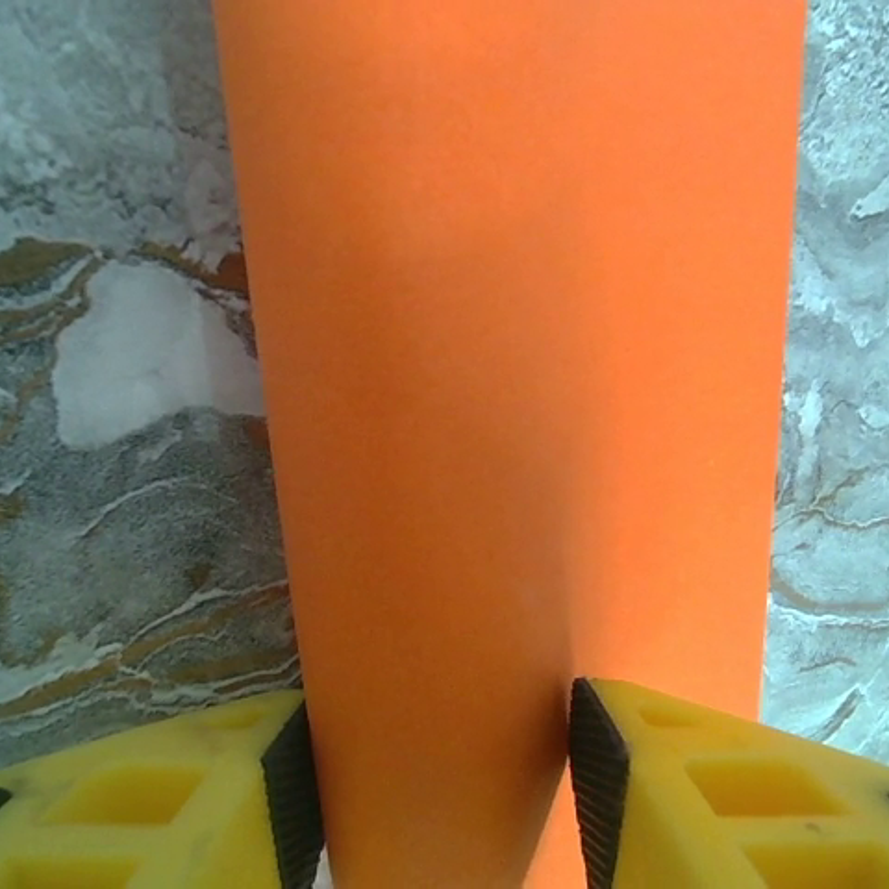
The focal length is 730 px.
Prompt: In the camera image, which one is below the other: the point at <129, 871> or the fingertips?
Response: the point at <129, 871>

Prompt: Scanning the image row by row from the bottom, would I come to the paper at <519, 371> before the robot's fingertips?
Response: no

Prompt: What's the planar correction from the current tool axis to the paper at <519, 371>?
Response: right: 0.008 meters, up: 0.045 meters

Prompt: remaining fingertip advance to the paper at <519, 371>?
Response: 0.005 meters

